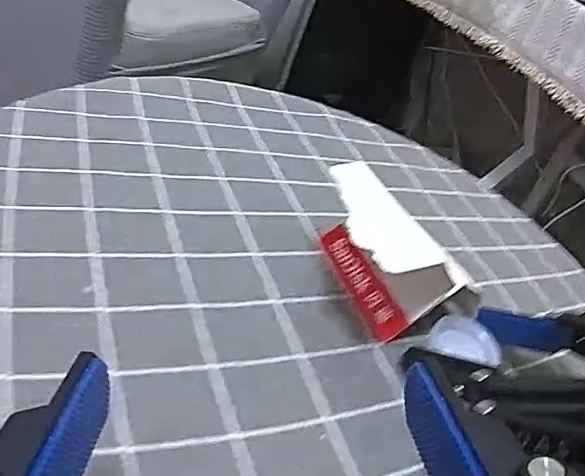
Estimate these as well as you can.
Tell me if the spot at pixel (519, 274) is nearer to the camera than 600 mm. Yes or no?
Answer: yes
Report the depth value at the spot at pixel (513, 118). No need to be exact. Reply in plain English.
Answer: I'd estimate 1417 mm.
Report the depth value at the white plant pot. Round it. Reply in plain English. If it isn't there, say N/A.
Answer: N/A
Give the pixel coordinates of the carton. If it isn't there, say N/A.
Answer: (393, 260)
